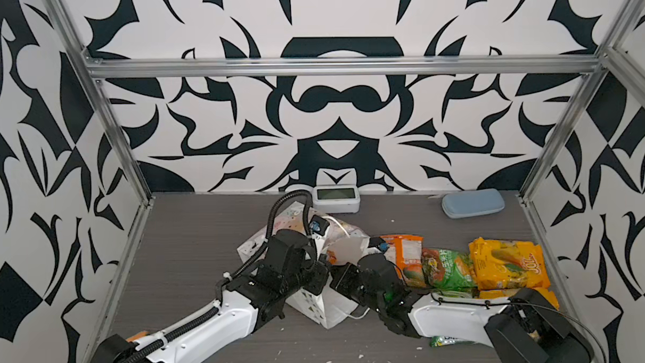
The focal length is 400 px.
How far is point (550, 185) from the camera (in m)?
1.172
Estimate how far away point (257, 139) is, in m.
1.136
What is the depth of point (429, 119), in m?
1.096
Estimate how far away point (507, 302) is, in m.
0.550
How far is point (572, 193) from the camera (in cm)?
106.9
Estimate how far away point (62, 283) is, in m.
0.894
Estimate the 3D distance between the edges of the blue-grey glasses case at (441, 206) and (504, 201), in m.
0.186
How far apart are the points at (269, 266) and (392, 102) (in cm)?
61.9
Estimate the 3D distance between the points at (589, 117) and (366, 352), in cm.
80.5
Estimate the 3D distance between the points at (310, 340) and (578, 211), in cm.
76.6
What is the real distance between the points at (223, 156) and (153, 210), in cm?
27.2
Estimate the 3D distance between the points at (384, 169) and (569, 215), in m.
0.517
